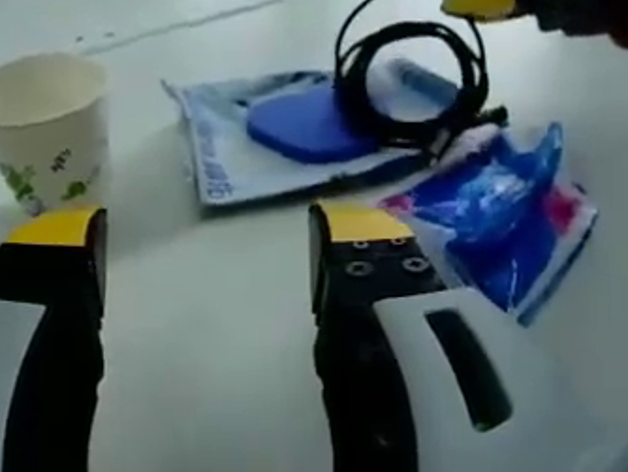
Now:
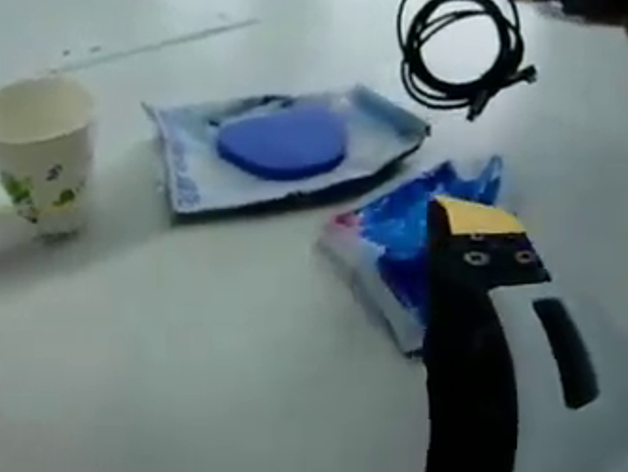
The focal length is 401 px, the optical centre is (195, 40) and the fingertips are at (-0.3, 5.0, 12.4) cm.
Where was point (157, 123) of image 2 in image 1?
[179, 102]
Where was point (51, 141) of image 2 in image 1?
[53, 122]
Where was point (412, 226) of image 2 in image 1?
[473, 207]
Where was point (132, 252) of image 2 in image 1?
[159, 250]
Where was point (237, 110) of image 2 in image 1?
[268, 87]
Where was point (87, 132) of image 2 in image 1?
[97, 111]
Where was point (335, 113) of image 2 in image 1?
[374, 88]
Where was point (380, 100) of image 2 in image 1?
[423, 72]
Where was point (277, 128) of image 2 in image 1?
[312, 106]
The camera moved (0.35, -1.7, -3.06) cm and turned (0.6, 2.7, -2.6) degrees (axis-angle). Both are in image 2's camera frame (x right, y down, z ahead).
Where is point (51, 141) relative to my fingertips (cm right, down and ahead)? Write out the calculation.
Same point in image 1: (53, 122)
Lens distortion: too large to triangulate
Depth ≈ 18.5 cm
Right of the camera ≈ -7.1 cm
Down from the camera ≈ 5.0 cm
Offset = (right, down, depth) - fingertips = (-7.1, 5.0, 18.5) - (-0.3, 5.0, 12.4) = (-6.8, 0.0, 6.1) cm
Between the fingers? no
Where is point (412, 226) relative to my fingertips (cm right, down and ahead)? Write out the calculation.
Same point in image 1: (473, 207)
Lens distortion: too large to triangulate
Depth ≈ 20.1 cm
Right of the camera ≈ 13.4 cm
Down from the camera ≈ 11.5 cm
Offset = (right, down, depth) - fingertips = (13.4, 11.5, 20.1) - (-0.3, 5.0, 12.4) = (13.7, 6.5, 7.7) cm
Between the fingers? no
